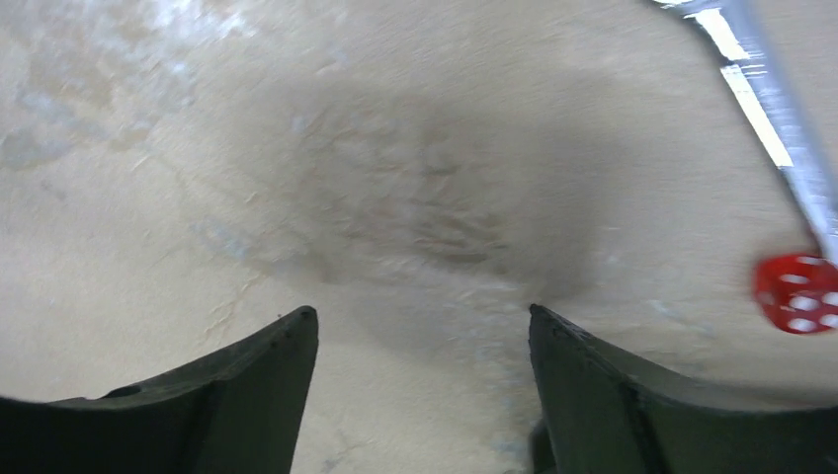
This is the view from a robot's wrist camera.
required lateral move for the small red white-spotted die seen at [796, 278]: Right
